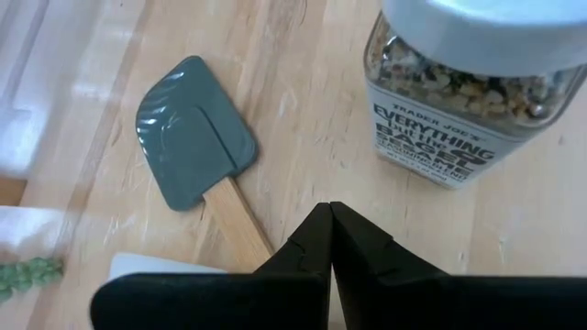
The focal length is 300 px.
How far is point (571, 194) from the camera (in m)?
0.12
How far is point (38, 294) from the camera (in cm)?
19.2
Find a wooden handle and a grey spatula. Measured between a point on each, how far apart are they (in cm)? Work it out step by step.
Wooden handle: at (233, 216), depth ≈ 15.9 cm
Grey spatula: at (196, 141), depth ≈ 17.4 cm
Gap in the image plane ≈ 4.8 cm
Depth gap = 17.4 − 15.9 = 1.5 cm
Straight-line distance = √(gap in the image plane² + depth gap²) = √(4.8² + 1.5²) = 5.0 cm
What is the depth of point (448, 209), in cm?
13.5
